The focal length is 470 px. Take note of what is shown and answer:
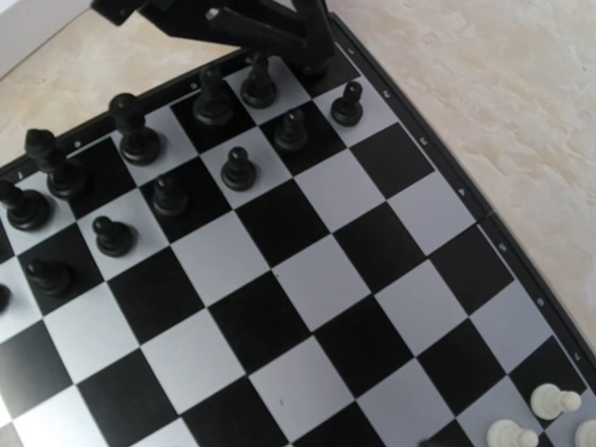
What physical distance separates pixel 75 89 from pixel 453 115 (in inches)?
8.28

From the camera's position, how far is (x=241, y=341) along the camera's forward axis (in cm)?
19.0

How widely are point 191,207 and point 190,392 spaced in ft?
0.260

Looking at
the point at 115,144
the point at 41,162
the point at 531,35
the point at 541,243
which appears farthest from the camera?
the point at 531,35

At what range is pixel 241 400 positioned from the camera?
0.182 meters

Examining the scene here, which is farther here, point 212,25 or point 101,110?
point 101,110

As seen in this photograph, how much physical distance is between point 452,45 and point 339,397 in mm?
217

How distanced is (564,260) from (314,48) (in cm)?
17.1

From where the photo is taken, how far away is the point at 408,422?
0.185 m

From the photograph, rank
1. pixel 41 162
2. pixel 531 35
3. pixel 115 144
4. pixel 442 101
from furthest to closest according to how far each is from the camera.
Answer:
pixel 531 35, pixel 442 101, pixel 115 144, pixel 41 162

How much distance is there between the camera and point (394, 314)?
200mm

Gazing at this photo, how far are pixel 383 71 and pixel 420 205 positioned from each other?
0.253 feet

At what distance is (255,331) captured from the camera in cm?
19.2

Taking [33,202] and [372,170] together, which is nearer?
[33,202]

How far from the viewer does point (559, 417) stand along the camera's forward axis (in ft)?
0.622

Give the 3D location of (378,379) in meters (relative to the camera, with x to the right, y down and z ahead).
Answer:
(0.035, 0.064, 0.190)

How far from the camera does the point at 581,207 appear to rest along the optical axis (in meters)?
0.247

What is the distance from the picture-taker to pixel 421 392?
0.622 feet

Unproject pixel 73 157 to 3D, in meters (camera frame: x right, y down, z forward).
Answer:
(-0.103, -0.031, 0.209)

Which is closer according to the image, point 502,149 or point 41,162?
point 41,162

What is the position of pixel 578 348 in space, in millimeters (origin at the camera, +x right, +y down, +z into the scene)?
(136, 60, 202)

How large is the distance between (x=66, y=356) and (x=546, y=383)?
21.0 centimetres

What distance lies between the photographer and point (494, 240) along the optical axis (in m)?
0.217
